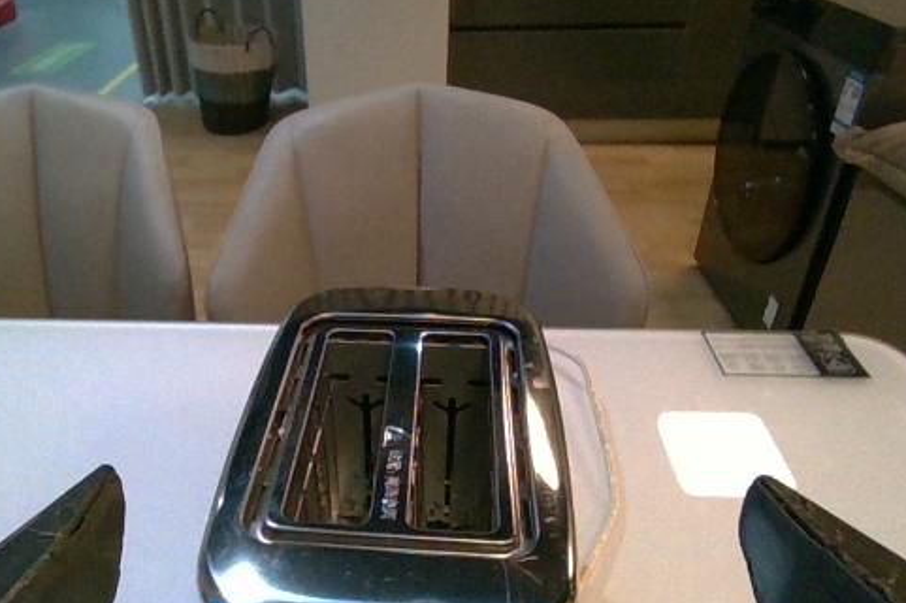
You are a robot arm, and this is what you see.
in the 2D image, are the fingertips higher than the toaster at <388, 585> yes
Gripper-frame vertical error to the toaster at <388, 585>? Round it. 16 cm down
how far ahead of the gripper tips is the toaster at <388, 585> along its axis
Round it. approximately 12 cm
